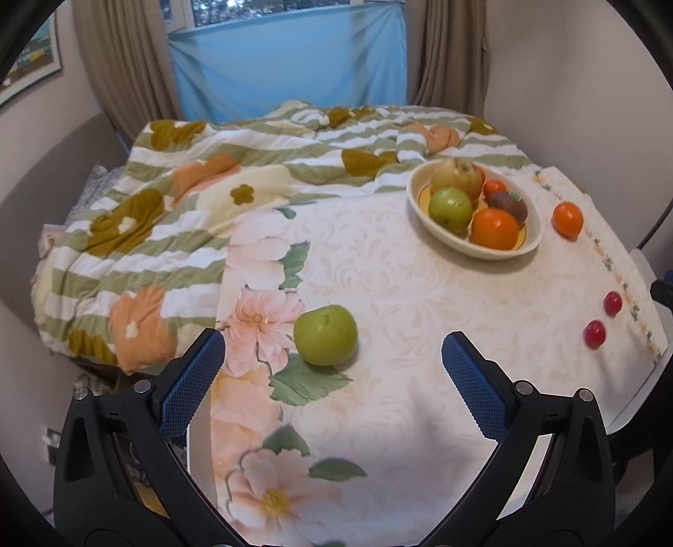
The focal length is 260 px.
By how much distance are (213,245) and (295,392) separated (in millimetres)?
508

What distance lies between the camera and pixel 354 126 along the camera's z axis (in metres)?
0.972

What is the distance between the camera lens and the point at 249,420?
18.2cm

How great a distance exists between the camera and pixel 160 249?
0.607 m

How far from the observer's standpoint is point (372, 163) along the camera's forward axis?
0.709m

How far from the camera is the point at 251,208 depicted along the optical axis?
662 mm

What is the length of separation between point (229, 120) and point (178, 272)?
3.736 feet

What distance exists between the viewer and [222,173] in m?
0.756

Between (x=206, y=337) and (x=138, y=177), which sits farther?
(x=138, y=177)

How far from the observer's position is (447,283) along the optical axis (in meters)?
0.257

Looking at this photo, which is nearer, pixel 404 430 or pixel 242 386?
pixel 404 430

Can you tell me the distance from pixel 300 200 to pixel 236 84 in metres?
1.042

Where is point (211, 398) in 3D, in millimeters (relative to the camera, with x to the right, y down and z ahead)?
(-113, 129, 192)

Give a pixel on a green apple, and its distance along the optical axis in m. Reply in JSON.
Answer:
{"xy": [325, 335], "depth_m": 0.189}

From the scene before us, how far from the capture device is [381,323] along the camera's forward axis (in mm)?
236

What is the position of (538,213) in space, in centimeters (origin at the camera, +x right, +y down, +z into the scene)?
(28.1, -6.2, 27.3)

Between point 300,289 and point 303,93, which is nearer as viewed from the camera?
point 300,289

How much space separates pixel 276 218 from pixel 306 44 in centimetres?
129.2
